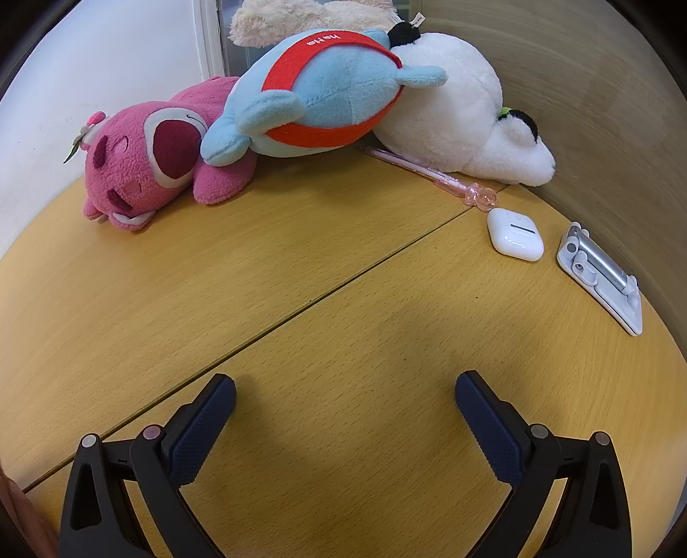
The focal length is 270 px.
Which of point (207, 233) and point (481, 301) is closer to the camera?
point (481, 301)

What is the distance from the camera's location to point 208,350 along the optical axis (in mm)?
126

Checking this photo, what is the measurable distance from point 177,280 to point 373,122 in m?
0.17

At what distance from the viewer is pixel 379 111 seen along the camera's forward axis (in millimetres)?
147

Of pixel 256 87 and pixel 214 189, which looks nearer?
pixel 256 87

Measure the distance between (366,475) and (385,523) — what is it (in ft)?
0.08

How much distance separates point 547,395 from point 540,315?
53 mm

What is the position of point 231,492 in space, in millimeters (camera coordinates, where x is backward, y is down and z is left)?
(-81, 92, 50)

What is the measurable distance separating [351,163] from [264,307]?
17.3cm

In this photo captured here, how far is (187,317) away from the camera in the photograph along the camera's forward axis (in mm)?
139

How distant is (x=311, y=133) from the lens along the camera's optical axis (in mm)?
140

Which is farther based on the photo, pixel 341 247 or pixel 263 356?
pixel 341 247

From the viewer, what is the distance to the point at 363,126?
0.15 metres

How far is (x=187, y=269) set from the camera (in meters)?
0.16

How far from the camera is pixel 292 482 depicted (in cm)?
8.6

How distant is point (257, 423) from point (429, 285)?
11.7 centimetres

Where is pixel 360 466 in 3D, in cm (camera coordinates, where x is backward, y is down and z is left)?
(-9.1, 7.8, -0.7)

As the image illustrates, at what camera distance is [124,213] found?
7.04 inches

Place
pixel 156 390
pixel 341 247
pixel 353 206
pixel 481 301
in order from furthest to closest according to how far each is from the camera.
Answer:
pixel 353 206, pixel 341 247, pixel 481 301, pixel 156 390

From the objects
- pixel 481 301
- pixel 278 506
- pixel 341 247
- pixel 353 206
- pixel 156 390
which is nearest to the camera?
pixel 278 506

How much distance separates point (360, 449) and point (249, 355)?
2.77 inches

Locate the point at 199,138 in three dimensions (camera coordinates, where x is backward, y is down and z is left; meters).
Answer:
(-0.190, -0.128, 0.128)

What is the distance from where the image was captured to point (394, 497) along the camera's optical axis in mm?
82
